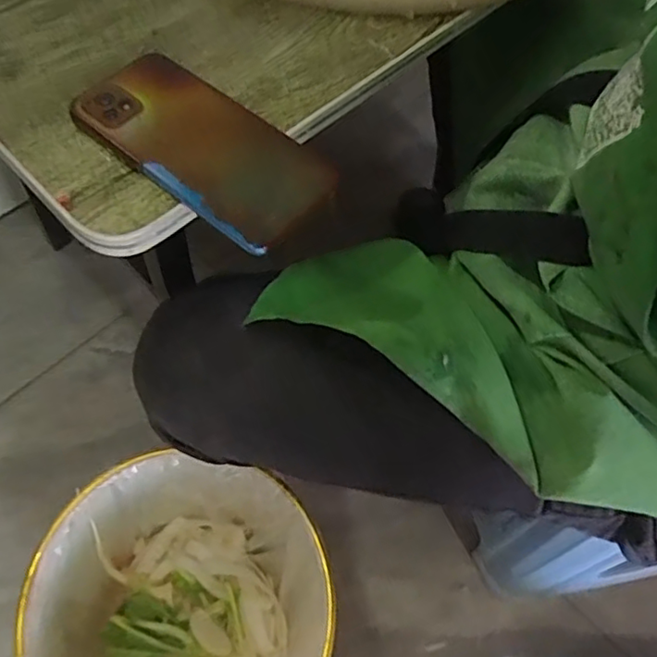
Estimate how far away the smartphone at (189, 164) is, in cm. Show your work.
Opposite edges: (111, 76), (305, 219)
Actual size across the view ≈ 14.7 cm
Size in the image = √((305 - 111)² + (219 - 76)²) = 241 px
Focal length ≈ 600 px
Distance from the camera = focal length × actual size / size in the image = 600 × 14.7 / 241 = 36.6 cm
